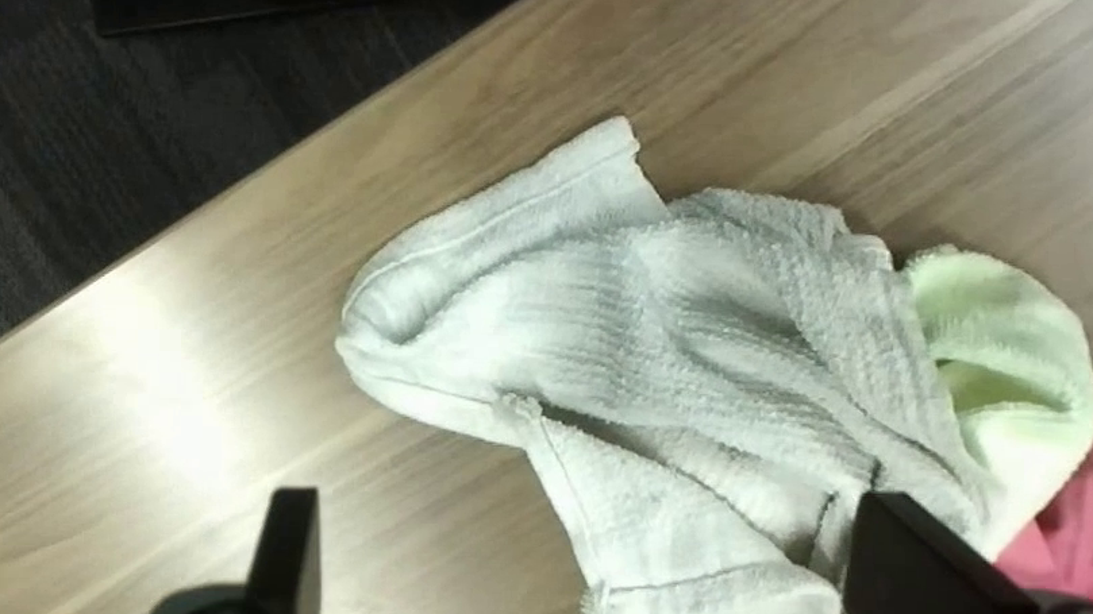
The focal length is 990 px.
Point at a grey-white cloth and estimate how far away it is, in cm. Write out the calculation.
Position in the image: (676, 344)
Edges: (581, 569), (911, 303)
Apparent span = √((911 − 581)² + (569 − 303)²) = 424 px
Physical span ≈ 14.3 cm
Depth = focal length × physical span ÷ apparent span = 990 × 14.3 ÷ 424 = 33.4 cm
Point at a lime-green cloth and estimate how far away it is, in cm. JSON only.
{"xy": [1007, 340], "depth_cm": 34.8}
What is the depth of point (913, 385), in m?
0.312
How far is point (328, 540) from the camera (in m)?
0.418
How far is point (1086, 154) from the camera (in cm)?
39.6
